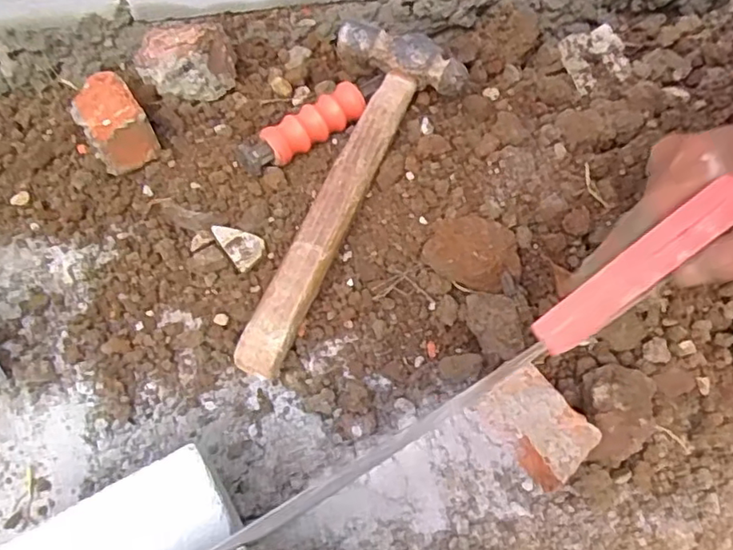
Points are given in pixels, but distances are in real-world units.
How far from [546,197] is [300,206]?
188mm

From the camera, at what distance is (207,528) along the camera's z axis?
316 millimetres

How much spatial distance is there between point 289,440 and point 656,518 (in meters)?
0.261

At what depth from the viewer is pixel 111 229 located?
0.470 m

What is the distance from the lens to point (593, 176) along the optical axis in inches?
18.55

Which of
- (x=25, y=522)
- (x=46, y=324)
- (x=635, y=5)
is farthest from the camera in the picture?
(x=635, y=5)

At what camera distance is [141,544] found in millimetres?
311

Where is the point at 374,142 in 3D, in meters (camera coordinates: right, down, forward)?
(0.006, -0.100, 0.456)

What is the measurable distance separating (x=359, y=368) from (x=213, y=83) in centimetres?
25.9

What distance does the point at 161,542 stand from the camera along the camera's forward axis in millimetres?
312

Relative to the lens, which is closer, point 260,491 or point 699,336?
point 260,491

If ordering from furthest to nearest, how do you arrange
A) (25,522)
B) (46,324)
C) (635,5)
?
(635,5), (46,324), (25,522)

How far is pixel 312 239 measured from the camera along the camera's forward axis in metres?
0.430

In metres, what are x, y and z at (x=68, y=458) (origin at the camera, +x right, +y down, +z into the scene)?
(-0.199, 0.123, 0.404)

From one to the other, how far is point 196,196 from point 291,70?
5.56 inches

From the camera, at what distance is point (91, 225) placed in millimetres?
465

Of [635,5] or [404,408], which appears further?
[635,5]

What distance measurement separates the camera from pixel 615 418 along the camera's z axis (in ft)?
1.385

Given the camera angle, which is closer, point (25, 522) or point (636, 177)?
point (25, 522)

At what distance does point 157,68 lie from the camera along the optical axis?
49.6 centimetres

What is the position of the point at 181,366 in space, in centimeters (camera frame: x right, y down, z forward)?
(-13.4, 6.7, 44.0)

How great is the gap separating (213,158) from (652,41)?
428mm

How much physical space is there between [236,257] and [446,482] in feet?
0.706
